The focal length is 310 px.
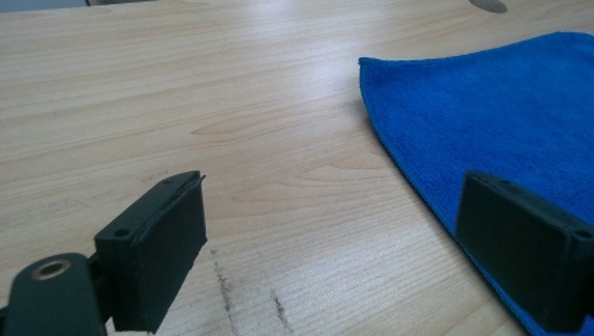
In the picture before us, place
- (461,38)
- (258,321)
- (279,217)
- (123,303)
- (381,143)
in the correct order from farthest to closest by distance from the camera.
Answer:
(461,38) > (381,143) > (279,217) > (258,321) > (123,303)

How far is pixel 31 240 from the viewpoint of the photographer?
14.0 cm

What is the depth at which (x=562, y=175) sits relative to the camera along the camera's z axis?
0.201m

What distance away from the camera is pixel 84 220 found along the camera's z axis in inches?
5.87

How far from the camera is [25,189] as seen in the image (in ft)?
0.509

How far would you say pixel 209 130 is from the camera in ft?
0.638

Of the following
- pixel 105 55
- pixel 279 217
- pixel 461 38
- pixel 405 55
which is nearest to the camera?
pixel 279 217

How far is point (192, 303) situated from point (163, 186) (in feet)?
0.233

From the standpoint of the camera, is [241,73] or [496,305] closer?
[496,305]

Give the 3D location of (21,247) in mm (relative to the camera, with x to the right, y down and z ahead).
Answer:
(-126, 36, 138)

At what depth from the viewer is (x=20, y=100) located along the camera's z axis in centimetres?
19.2

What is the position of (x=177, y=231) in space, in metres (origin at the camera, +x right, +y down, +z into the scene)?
(-0.031, 0.017, 0.079)

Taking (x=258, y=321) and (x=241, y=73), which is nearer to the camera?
(x=258, y=321)

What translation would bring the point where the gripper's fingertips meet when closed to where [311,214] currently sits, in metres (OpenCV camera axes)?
(-0.002, 0.018, 0.053)

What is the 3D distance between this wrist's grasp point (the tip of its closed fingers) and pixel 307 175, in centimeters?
6.8

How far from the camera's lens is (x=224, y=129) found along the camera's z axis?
0.646ft

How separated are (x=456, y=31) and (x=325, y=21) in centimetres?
14.2

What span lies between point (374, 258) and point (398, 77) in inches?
5.80

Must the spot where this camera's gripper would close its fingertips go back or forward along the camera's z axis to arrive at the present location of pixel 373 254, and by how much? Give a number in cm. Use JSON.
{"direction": "forward", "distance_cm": 4.3}

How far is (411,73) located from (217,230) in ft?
0.631

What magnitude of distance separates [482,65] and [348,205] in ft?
0.689

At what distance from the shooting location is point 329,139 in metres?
0.202

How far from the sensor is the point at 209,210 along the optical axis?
16.0cm

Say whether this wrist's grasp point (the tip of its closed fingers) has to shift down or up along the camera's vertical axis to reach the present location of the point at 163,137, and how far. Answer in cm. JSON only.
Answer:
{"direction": "up", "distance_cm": 2.6}

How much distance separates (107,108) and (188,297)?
0.137 metres

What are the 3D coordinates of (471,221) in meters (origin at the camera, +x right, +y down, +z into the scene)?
(0.052, 0.016, 0.090)

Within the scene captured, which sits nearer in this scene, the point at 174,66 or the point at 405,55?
the point at 174,66
